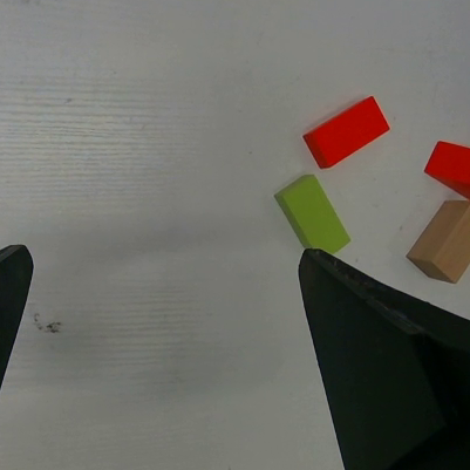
**Question:** Looking at this photo, which side of the bright red wooden block located at [346, 131] holds the plain tan wooden block located at [450, 240], right or left?
**Answer:** Right.

**Question:** If the bright red wooden block located at [346, 131] shifted slightly right in the frame, would the horizontal distance between the bright red wooden block located at [346, 131] and the plain tan wooden block located at [450, 240] shrink?
**Answer:** Yes.

**Question:** Scrolling through this picture from its lower end, which of the lime green rectangular wooden block located at [312, 212] or the bright red wooden block located at [346, 131] do you come across first?
**Answer:** The lime green rectangular wooden block.

**Question:** Measuring sideways from the lime green rectangular wooden block located at [312, 212], which edge of the frame, right or left, could a ruler reach only in the longest distance?
**Answer:** Left.

